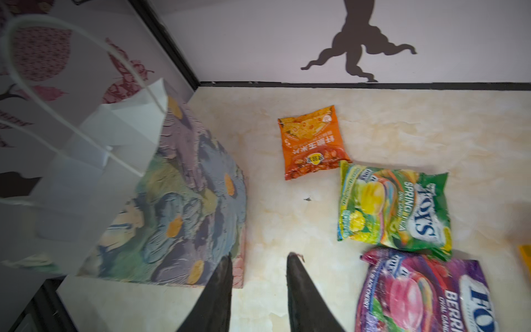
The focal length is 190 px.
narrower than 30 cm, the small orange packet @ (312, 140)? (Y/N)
Y

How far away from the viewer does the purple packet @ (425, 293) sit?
The purple packet @ (425, 293) is at a depth of 22.3 cm.

